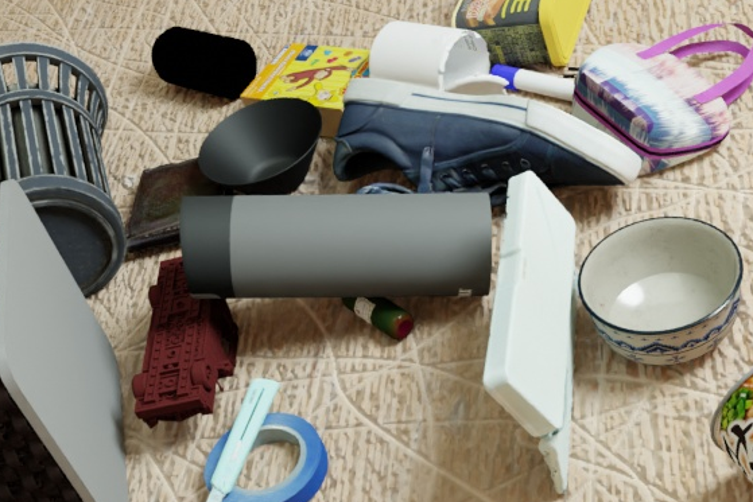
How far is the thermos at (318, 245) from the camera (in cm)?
98.2
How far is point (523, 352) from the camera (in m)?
0.840
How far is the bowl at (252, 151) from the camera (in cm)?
117.1
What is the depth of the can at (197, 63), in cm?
132.1
